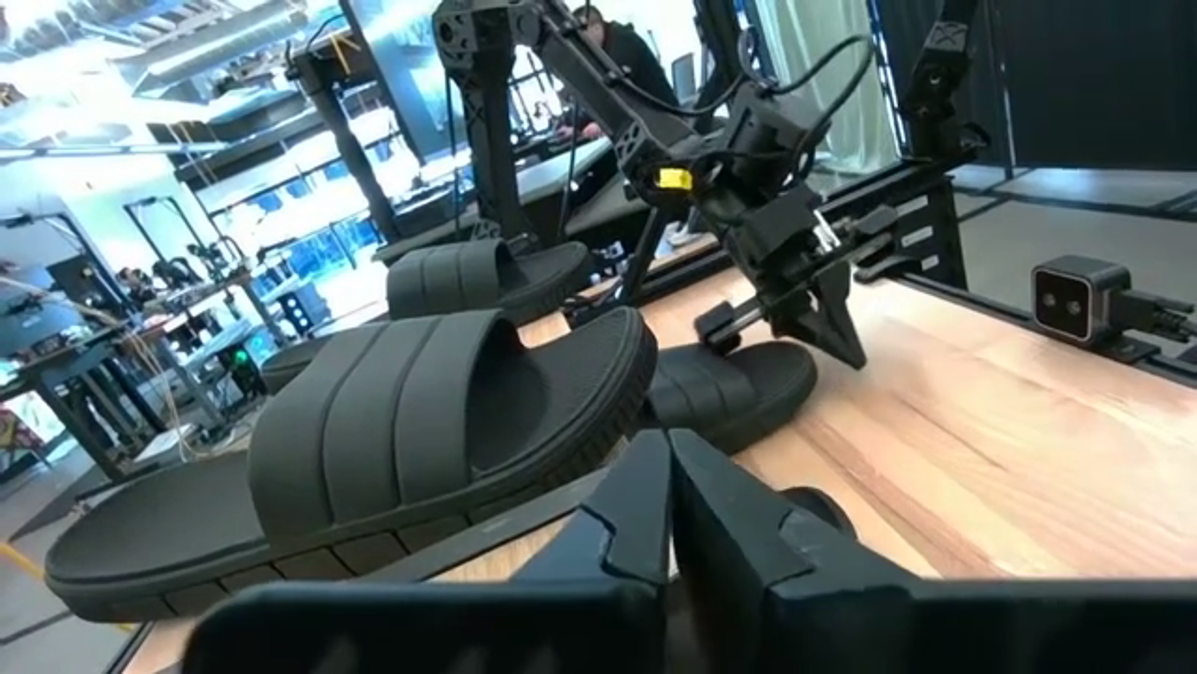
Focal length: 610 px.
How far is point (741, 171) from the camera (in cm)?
48.6
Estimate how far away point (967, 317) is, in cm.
46.8
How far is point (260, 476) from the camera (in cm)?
19.4
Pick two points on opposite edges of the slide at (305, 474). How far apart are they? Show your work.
Actual size ≈ 24.7 cm
Endpoints: (53, 589), (643, 321)
Size in pixels = √((643 − 53)² + (589 − 321)²) = 648 px
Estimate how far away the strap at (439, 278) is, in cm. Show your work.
Actual size ≈ 7.0 cm
Endpoints: (388, 285), (497, 272)
Size in pixels = √((497 − 388)² + (285 − 272)²) = 110 px
Distance = focal length × actual size / size in pixels = 610 × 7.0 / 110 = 38.8 cm
